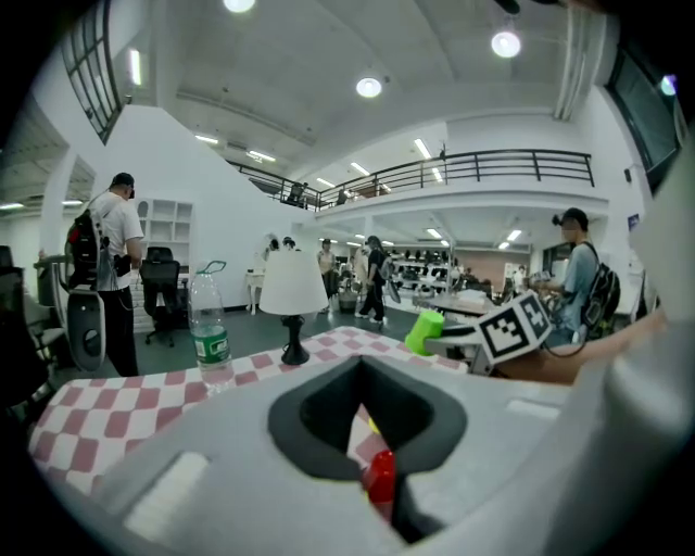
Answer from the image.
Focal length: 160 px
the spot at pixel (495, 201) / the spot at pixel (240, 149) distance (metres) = 7.38
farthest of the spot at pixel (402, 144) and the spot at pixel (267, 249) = spot at pixel (402, 144)
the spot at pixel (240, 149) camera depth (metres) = 4.13
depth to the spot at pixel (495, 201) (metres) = 2.09
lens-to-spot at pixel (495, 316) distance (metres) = 0.17
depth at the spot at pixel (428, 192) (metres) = 2.75
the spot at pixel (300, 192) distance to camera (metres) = 4.55
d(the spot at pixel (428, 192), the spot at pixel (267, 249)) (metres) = 3.24
